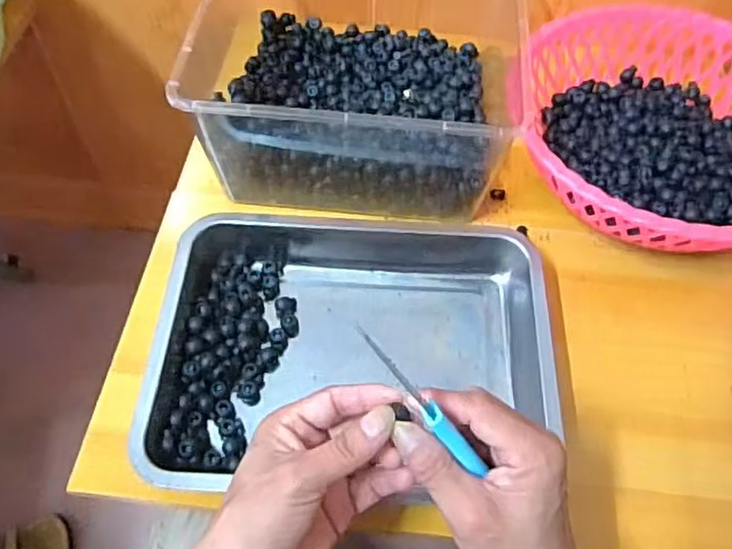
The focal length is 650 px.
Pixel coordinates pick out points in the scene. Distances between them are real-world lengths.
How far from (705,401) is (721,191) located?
0.647 ft

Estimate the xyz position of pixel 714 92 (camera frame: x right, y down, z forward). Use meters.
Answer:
(0.370, -0.193, 0.686)

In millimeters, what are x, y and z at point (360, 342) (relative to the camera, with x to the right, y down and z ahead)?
(-5, 59, 562)

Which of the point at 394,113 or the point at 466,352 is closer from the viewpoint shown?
the point at 466,352

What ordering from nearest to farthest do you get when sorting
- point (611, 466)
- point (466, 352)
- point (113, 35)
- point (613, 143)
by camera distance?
point (611, 466) < point (466, 352) < point (613, 143) < point (113, 35)

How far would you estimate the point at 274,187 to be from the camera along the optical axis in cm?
61.1

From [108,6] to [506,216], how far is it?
58.3cm

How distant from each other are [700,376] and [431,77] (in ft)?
1.300

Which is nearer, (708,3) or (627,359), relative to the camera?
(627,359)

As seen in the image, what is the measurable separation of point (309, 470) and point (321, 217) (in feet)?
1.075

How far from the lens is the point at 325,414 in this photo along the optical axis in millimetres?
380

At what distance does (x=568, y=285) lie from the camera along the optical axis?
23.65 inches

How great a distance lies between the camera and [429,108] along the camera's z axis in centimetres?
65.2

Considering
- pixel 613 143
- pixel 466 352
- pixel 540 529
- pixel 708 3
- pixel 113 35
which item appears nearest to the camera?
pixel 540 529

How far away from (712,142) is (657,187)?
11.4cm

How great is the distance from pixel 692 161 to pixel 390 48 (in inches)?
13.23

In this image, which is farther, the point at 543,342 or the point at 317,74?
the point at 317,74

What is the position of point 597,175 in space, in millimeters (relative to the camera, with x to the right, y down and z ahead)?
(217, -93, 605)

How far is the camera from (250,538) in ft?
1.094

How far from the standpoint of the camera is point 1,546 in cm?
87.6

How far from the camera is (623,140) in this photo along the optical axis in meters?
0.634

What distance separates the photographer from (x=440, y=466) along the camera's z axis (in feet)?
1.162

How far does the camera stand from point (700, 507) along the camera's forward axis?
49.3cm
